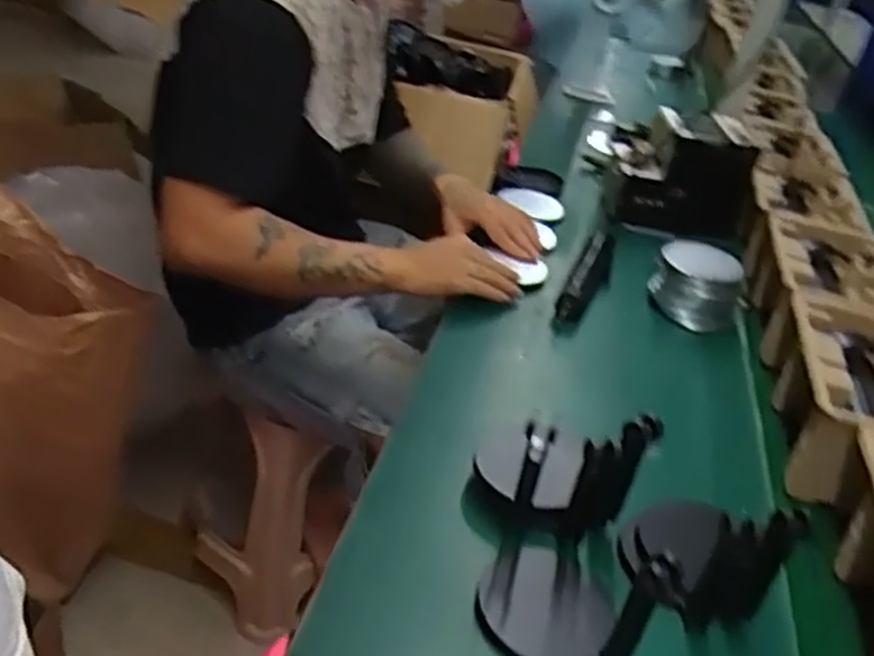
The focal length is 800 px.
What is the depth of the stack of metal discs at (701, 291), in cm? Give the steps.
Endpoints: (650, 276), (736, 305)
True size ≈ 11.2 cm
Apparent size = √((736 − 650)² + (305 − 276)²) = 91 px
Distance from the camera = focal length × true size / apparent size = 800 × 11.2 / 91 = 98.5 cm
